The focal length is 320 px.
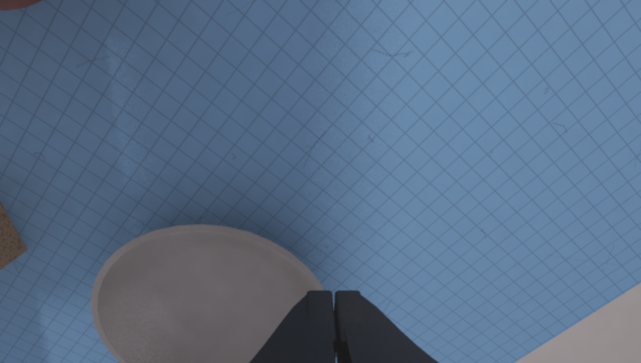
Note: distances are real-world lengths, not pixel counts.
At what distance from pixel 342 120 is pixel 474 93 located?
0.059 meters

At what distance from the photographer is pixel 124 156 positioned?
0.152 m

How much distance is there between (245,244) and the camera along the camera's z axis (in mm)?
164

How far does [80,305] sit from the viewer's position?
0.188 metres

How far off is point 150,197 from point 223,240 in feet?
0.137

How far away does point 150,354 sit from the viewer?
0.590 ft

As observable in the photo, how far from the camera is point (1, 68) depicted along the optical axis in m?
0.135

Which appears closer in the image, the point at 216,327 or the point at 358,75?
the point at 358,75

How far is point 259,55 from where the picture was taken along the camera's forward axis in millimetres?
135

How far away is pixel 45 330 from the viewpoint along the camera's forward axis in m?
0.196

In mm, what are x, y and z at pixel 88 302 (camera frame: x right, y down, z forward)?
(-135, 70, 187)

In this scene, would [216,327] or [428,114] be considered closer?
[428,114]

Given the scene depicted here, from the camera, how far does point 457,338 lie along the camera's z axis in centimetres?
20.4

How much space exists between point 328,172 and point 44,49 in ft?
0.425

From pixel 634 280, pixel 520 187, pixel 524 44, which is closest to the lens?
pixel 524 44

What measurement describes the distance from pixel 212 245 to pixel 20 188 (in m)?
0.096

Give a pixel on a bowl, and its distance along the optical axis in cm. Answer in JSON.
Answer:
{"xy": [196, 295], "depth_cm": 18.1}

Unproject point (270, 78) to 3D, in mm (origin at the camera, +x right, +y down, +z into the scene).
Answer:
(-22, -44, 139)
